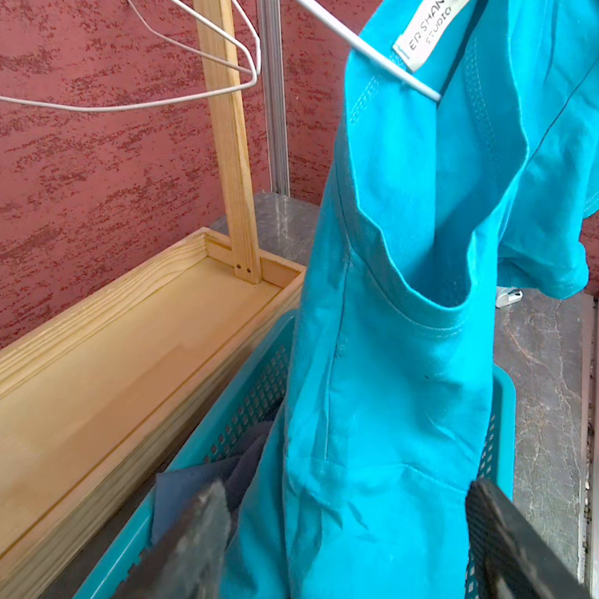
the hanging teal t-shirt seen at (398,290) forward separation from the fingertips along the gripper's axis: 0.10 meters
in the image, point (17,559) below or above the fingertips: below
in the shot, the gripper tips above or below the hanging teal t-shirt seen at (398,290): below
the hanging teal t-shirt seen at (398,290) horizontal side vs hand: right
